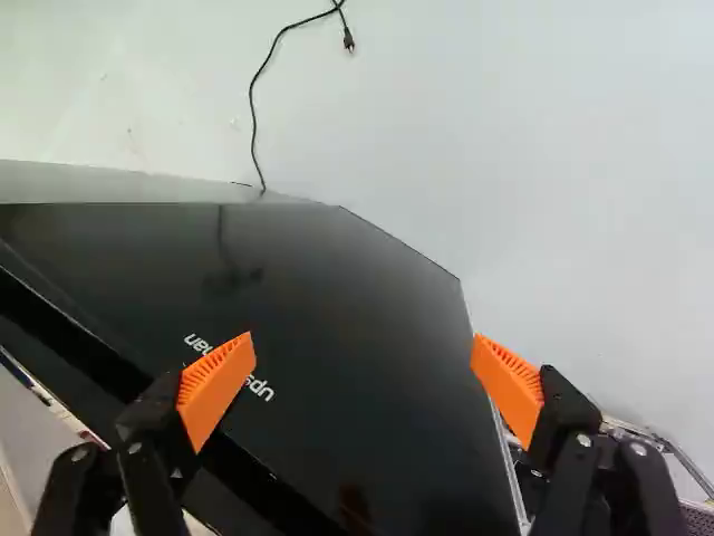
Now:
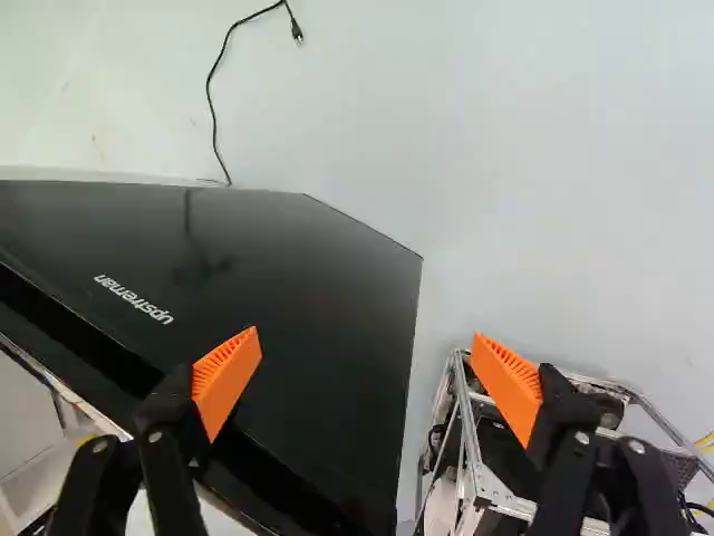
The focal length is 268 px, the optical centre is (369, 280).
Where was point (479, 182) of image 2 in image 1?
[526, 209]
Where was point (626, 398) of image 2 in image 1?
[660, 446]
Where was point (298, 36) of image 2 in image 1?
[350, 45]
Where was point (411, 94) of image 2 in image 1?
[463, 113]
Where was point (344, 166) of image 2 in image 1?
[384, 181]
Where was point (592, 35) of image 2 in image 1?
[661, 68]
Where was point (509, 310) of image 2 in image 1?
[545, 344]
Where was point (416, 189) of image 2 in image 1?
[459, 210]
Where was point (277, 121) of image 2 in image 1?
[319, 130]
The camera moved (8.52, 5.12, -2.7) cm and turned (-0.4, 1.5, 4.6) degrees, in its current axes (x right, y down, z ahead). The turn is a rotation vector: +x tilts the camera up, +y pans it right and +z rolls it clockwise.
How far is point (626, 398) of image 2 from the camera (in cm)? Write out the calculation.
Same point in image 1: (660, 446)
Lens distortion: too large to triangulate
Depth by eye ~ 77.1 cm
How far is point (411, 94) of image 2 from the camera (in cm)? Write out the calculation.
Same point in image 1: (463, 113)
Lens distortion: small
With the camera's turn undone = (463, 113) rotated by (0.4, -1.5, -4.6) degrees = (442, 105)
Shift in x = 442 - 411 = 31 px
Pixels from centre = 442 - 369 = 73 px
Depth = (focal length * move right - pixels from centre * move ahead) / shift = (268 * 8.52 - 73 * (-2.7)) / 31 = (2283.36 - (-197.1)) / 31 = 2480.46 / 31 = 80.0 cm
